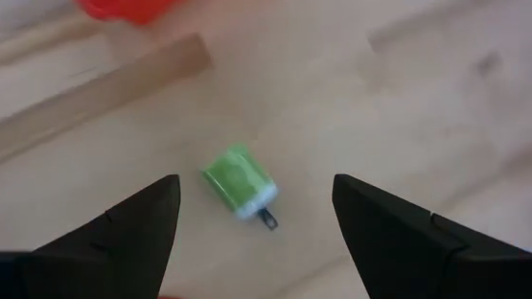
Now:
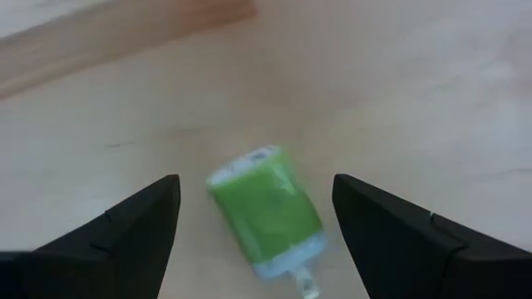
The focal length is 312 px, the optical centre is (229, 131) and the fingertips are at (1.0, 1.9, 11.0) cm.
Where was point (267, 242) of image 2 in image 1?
[240, 196]
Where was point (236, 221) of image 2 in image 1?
[219, 188]
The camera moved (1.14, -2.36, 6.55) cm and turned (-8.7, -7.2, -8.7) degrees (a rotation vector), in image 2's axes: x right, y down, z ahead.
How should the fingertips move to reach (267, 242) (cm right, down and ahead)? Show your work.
Same point in image 1: (240, 196)
Lens distortion: small
Without the rotation = (240, 196) rotated by (8.7, 7.2, 8.7) degrees = (273, 152)
Shift in y = 152 − 242 = -90 px
Pixels from centre = 152 − 131 = 21 px
Depth = (focal length × move down − pixels from centre × move ahead) / shift = (312 × (-2.36) − 21 × 6.55) / (-90) = (-736.32 − 137.55) / (-90) = -873.87 / (-90) = 9.7 cm
Right of the camera = (x − centre x) × depth / focal length = (267 − 229) × 9.7 / 312 = 1.2 cm
Down from the camera = (y − centre y) × depth / focal length = (242 − 131) × 9.7 / 312 = 3.5 cm
Offset = (right, down, depth) − fingertips = (1.2, 3.5, 9.7) − (1.0, 1.9, 11.0) = (0.2, 1.6, -1.3) cm
Between the fingers? maybe
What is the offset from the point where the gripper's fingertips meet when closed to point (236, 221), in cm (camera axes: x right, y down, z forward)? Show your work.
Same point in image 1: (219, 188)
Lens distortion: small
Without the rotation = (219, 188) rotated by (8.7, 7.2, 8.7) degrees = (253, 141)
Shift in y = 141 − 221 = -80 px
Pixels from centre = 141 − 131 = 10 px
Depth = (focal length × move down − pixels from centre × move ahead) / shift = (312 × (-2.36) − 10 × 6.55) / (-80) = (-736.32 − 65.5) / (-80) = -801.82 / (-80) = 10.0 cm
Right of the camera = (x − centre x) × depth / focal length = (236 − 229) × 10.0 / 312 = 0.2 cm
Down from the camera = (y − centre y) × depth / focal length = (221 − 131) × 10.0 / 312 = 2.9 cm
Offset = (right, down, depth) − fingertips = (0.2, 2.9, 10.0) − (1.0, 1.9, 11.0) = (-0.8, 1.0, -1.0) cm
Between the fingers? yes
